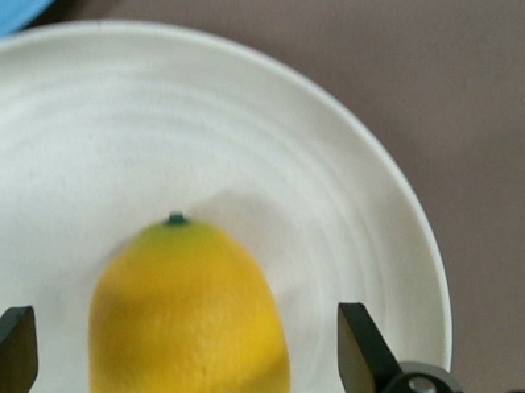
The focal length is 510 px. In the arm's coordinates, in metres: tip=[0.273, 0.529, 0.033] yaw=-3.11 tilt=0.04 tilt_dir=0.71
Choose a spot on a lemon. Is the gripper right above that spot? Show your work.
Lemon: at (186, 336)
Going straight down, the gripper lands at: (187, 313)
Gap right in the image ≈ 0.002 m
Gap up in the image ≈ 0.005 m (as if seen from straight overhead; perspective puts the point's pixel below the landing spot)
Image right, in the arm's axes = (cos(yaw), sin(yaw)) = (cos(-3.11), sin(-3.11)) = (-1.000, -0.032)
Image up, in the arm's axes = (-sin(yaw), cos(yaw)) = (0.032, -1.000)
Move = gap right × image right + gap up × image up = 0.002 × (-1.000, -0.032) + 0.005 × (0.032, -1.000) = (-0.002, -0.005) m
Target = tip + move = (0.273, 0.529) + (-0.002, -0.005) = (0.271, 0.524) m
Length of the move = √((-0.002)² + (-0.005)²) = 0.005 m
Lined up (within 0.02 m)? 0.005 < 0.02, so yes
